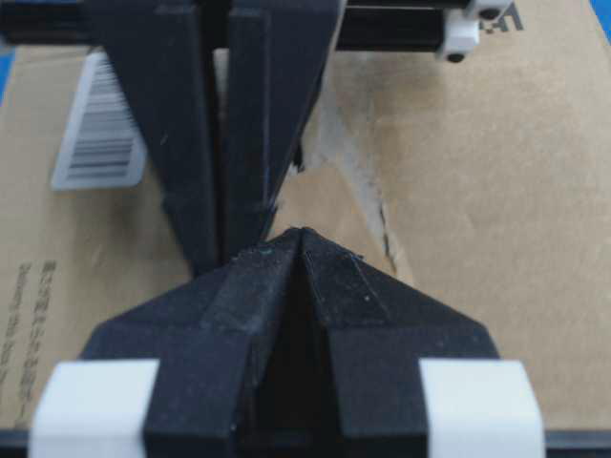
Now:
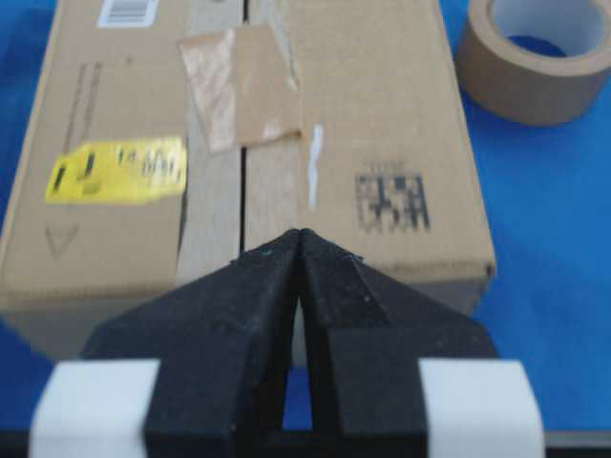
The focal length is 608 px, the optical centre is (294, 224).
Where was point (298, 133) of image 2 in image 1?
hidden
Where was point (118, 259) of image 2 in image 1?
out of view
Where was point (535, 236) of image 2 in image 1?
out of view
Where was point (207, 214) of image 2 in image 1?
out of view
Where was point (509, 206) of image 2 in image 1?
out of view
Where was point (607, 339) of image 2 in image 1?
out of view
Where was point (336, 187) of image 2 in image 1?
out of view
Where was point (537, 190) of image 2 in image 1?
out of view
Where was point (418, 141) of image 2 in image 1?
out of view
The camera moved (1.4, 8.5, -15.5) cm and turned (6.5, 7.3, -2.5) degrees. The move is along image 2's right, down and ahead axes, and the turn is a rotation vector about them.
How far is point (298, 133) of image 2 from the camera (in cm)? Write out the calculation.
In image 1: hidden, so can't triangulate
Estimated depth ≈ 26.9 cm
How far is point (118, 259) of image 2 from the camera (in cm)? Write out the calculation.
In image 1: out of view, so can't triangulate
Estimated depth ≈ 23.2 cm
